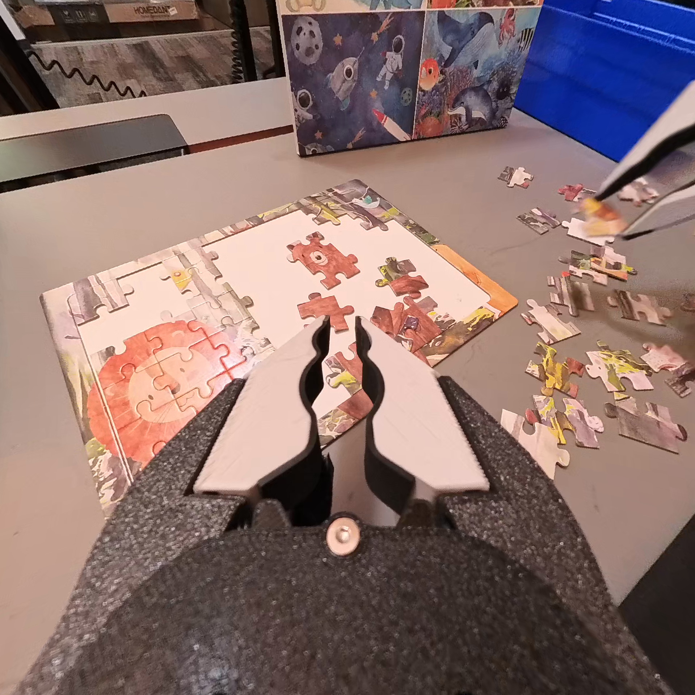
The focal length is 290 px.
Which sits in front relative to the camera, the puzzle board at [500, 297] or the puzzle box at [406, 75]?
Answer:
Pretty sure it's the puzzle board.
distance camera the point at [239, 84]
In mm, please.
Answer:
The camera is 442mm from the point at [239, 84].
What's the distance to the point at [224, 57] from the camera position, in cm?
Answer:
That's 240.1cm.
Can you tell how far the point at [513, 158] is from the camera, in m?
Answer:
0.365m or so.
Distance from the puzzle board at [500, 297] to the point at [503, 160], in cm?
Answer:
23.5cm
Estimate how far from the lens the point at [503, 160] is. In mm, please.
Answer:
About 361mm from the camera.
